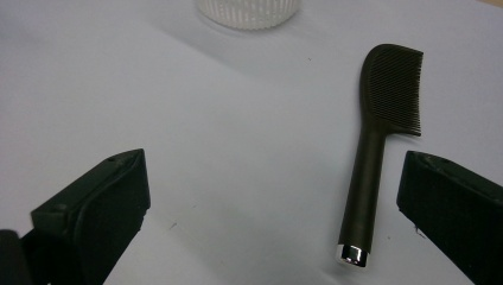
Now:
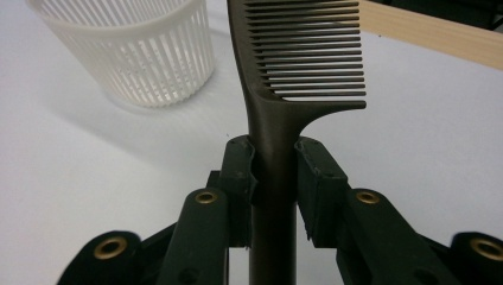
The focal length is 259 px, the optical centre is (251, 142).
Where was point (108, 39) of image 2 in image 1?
out of view
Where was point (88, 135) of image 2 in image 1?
[182, 45]
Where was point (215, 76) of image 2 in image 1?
[298, 14]
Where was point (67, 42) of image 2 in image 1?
out of view
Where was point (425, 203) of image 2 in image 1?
[498, 136]
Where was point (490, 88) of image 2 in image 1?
out of view
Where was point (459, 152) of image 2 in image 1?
out of view
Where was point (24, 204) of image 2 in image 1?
[127, 88]
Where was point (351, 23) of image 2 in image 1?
moved
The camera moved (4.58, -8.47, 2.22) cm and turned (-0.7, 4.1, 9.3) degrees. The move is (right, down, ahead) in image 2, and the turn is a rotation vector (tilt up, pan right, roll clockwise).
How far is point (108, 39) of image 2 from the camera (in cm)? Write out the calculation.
In image 1: out of view, so can't triangulate
Depth: about 17.3 cm
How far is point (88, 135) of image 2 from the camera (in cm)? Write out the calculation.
In image 1: (182, 45)
Lens distortion: small
With the camera's turn undone = (182, 45) rotated by (0.7, -4.1, -9.3) degrees = (146, 53)
Parallax in y = 53 - 135 = -82 px
Pixels from centre = 53 - 142 = -89 px
Depth = (focal length * move down - pixels from centre * move ahead) / parallax = (259 * (-8.47) - (-89) * 2.22) / (-82) = (-2193.73 - (-197.58)) / (-82) = -1996.15 / (-82) = 24.3 cm
